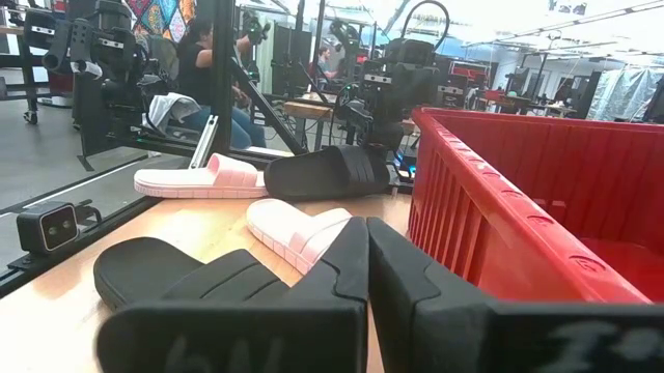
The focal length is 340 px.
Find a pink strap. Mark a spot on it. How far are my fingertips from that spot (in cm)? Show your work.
Where the fingertips would meet: pixel (363, 243), depth ≈ 10.9 cm
Pink strap: pixel (236, 172), depth ≈ 60.5 cm
Forward = object depth − fingertip depth = 60.5 − 10.9 = 49.6 cm
Right of the fingertips ≈ -18.0 cm
Down from the fingertips ≈ -4.2 cm
Total distance = √(forward² + right² + down²) = √(49.6² + (-18.0)² + (-4.2)²) = 52.9 cm
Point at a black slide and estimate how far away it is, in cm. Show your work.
Location: (339, 171)
Edge pixels: (324, 148), (329, 198)
Apparent span = √((329 − 324)² + (198 − 148)²) = 50 px
True span ≈ 9.7 cm
Distance = focal length × true span / apparent span = 340 × 9.7 / 50 = 66.0 cm
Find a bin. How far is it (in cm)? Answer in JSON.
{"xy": [535, 218], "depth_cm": 13.5}
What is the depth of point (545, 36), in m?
4.710
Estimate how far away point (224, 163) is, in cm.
60.4
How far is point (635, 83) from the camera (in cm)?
412.0
